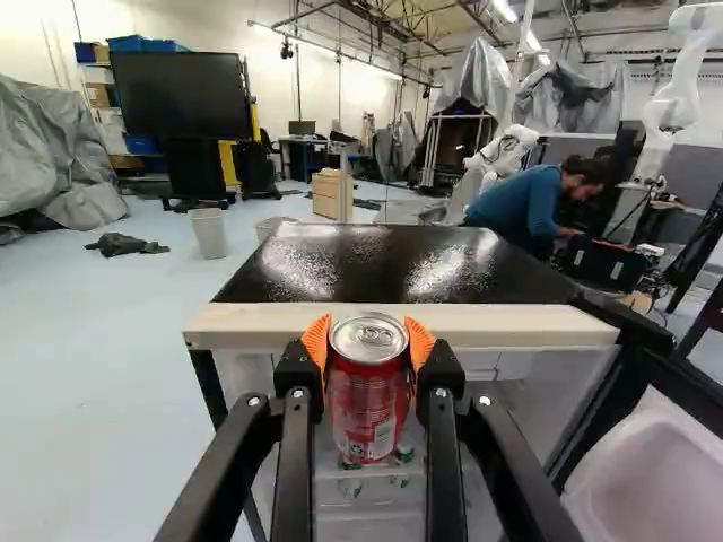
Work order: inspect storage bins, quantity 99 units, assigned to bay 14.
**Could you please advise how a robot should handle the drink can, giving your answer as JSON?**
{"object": "red drink can", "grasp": "hold it around the sides", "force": "gentle but firm, so the thin metal is not dented", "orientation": "keep it upright", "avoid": "shaking or dropping it"}

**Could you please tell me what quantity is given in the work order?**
The work order gives a quantity of 99 units.

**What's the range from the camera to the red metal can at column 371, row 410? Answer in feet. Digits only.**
0.6

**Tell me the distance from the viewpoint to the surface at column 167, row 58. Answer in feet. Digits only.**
9.6

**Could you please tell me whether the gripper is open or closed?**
The gripper is closed around an object, with its fingers holding a can.

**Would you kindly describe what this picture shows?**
A gripper with orange fingertips holds a red drink can in front of a glossy black-topped unit in a workshop, where a person in a blue top is bending over near white robot arms.

